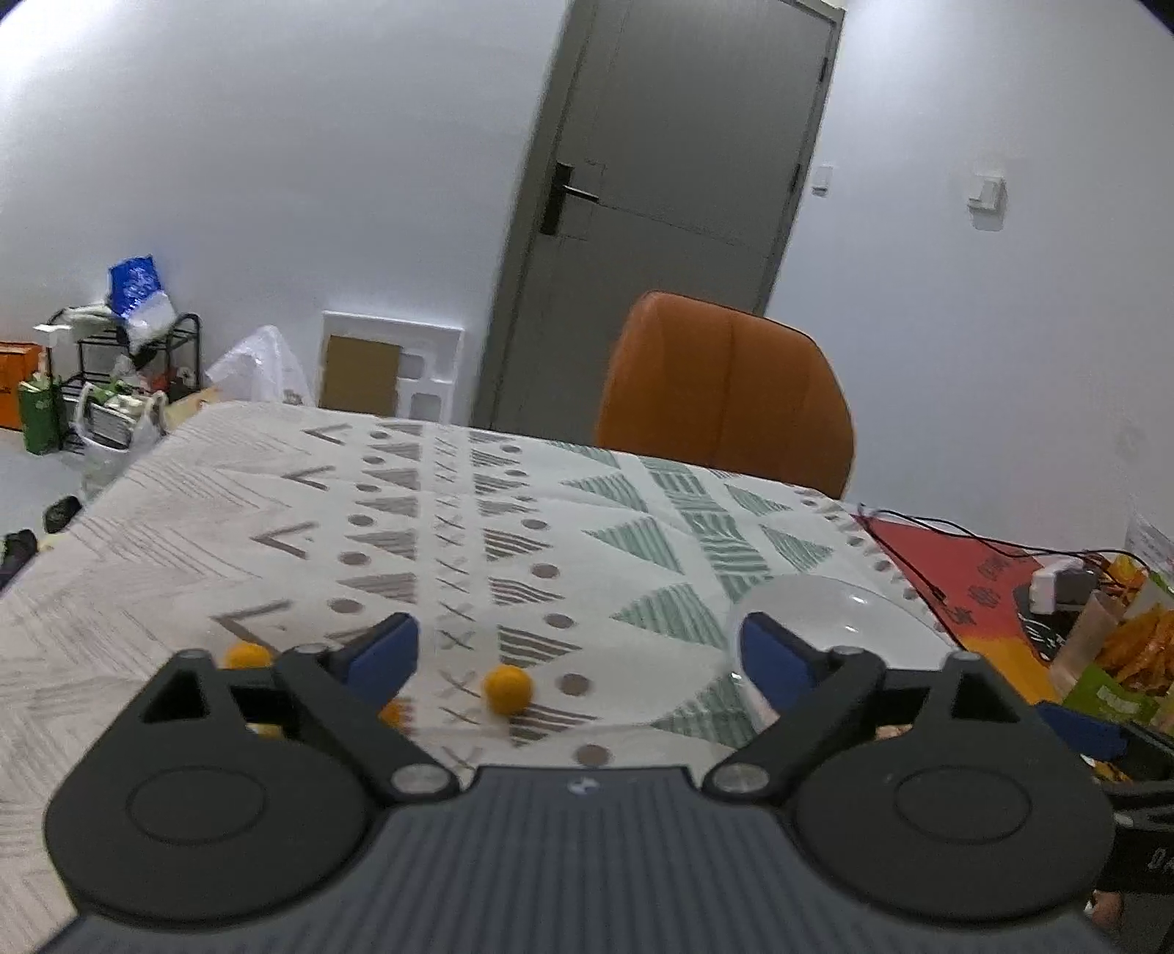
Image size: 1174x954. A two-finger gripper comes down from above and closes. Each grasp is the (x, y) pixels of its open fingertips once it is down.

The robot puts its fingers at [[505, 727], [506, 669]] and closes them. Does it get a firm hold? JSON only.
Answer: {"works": true}

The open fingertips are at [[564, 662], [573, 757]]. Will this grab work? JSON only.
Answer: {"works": false, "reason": "misses"}

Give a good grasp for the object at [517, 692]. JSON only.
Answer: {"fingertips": [[501, 747], [508, 652]]}

